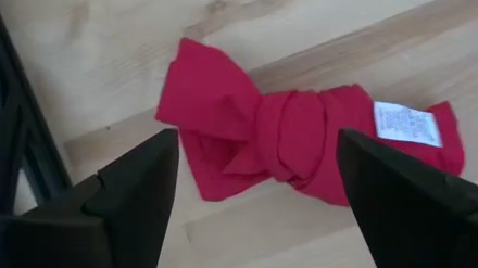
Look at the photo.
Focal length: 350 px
Query: Would the gripper still be short of the red cloth at column 255, row 137 after advancing 16 cm in the direction it points?
Result: no
Query: Determine whether the gripper is lined up with the red cloth at column 255, row 137 to a tolerance of 2 cm.
Result: no
